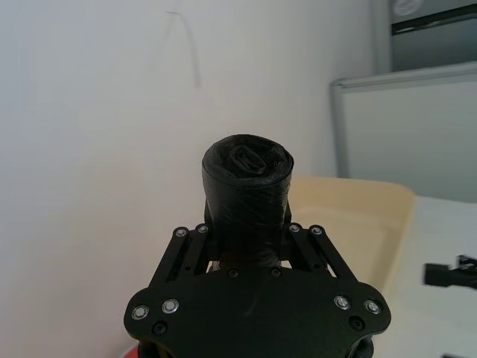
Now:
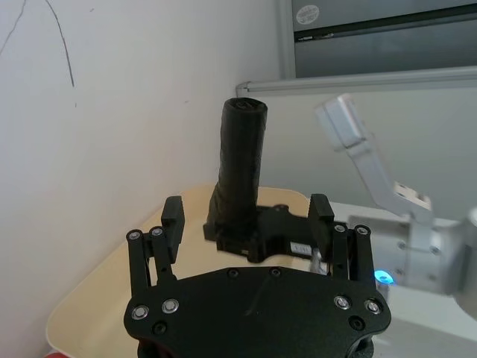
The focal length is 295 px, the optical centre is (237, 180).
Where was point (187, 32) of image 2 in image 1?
[289, 35]
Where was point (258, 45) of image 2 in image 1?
[352, 42]
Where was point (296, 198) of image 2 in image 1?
[400, 192]
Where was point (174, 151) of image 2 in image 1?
hidden
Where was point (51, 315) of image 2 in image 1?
hidden
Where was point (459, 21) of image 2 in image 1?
out of view
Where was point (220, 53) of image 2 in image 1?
[317, 52]
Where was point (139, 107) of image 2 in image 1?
[248, 106]
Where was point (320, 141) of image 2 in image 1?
[421, 136]
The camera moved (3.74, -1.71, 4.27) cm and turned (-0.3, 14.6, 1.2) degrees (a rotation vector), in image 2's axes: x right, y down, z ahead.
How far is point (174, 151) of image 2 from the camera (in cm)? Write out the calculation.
Match in image 1: hidden, so can't triangulate
Estimated depth ≈ 53.4 cm
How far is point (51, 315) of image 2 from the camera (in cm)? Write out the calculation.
Match in image 1: hidden, so can't triangulate
Estimated depth ≈ 35.1 cm
